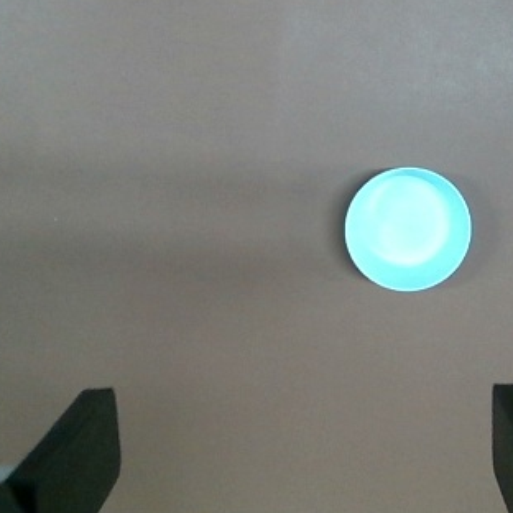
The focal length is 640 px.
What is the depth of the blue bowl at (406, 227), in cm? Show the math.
Physical size ~ 12.1 cm
Edges: (346, 229), (471, 229)
Size in pixels = 471 - 346 = 125 px
Distance from the camera = focal length * physical size / size in pixels = 640 * 12.1 / 125 = 62.0 cm
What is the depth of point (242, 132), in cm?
63.6
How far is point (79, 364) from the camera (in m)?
0.663
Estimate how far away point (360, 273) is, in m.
0.649
